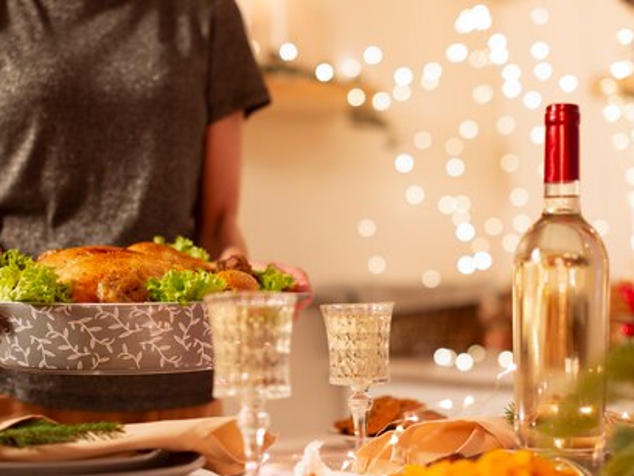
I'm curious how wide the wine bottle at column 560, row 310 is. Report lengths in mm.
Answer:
~82 millimeters
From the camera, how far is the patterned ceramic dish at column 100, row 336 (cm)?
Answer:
~173.2 centimeters
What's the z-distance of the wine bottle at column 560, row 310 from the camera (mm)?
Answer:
~1585 millimeters
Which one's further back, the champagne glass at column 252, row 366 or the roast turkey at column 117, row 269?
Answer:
The roast turkey
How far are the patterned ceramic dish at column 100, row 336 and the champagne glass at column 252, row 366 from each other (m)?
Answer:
~0.330 meters
